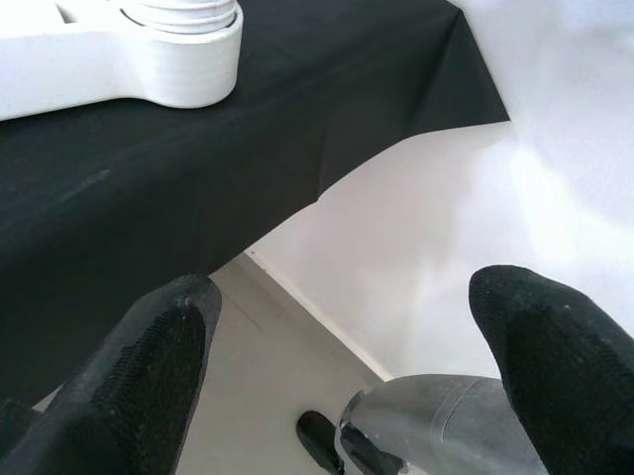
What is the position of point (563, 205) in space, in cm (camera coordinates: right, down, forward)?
(24.1, -3.3, 40.7)

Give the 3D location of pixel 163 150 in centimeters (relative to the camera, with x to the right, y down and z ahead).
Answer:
(-8.7, -4.8, 22.1)

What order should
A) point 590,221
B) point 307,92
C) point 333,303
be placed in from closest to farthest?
1. point 307,92
2. point 590,221
3. point 333,303

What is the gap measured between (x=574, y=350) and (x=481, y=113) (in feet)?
1.264

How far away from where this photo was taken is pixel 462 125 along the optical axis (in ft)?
1.398

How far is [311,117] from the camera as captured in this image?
294mm

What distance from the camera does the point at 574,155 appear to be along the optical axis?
376mm

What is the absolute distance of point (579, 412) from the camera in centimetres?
6.6

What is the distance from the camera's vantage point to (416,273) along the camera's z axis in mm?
598

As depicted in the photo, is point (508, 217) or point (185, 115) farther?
point (508, 217)

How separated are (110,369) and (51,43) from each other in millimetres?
202

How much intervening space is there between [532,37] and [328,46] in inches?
7.44

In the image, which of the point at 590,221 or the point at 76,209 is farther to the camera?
the point at 590,221

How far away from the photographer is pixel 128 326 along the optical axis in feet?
0.242

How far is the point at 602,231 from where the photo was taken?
39.7 centimetres

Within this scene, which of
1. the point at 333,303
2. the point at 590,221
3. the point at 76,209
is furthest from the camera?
the point at 333,303

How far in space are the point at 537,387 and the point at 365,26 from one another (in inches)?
12.60

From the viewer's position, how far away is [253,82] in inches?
10.26

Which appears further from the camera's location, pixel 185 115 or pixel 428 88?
pixel 428 88

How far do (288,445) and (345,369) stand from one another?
18.8 cm

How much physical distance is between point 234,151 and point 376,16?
186mm

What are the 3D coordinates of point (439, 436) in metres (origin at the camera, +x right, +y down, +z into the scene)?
(0.099, 0.170, 0.347)

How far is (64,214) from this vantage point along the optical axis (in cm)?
19.0
